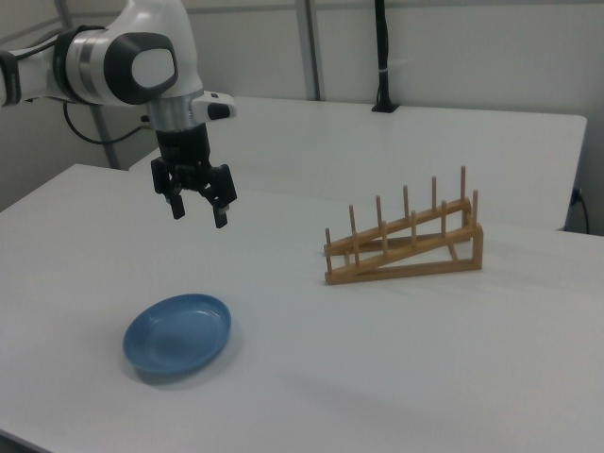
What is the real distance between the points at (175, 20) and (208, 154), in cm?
19.9
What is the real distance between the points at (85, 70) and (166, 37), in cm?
11.6
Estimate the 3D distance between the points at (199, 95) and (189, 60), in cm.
5.2
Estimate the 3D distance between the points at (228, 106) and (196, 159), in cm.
9.3
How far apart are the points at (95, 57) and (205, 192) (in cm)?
25.7
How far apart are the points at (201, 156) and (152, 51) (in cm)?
18.4
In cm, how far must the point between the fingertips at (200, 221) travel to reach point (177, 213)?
4.5
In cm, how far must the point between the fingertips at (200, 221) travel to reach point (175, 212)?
4.7
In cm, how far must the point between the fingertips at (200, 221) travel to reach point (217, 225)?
4.8
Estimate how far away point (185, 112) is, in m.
0.818
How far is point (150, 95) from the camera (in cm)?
75.2
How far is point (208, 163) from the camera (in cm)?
87.7
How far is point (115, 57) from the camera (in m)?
0.700
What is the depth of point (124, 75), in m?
0.708
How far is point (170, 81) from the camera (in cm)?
76.9
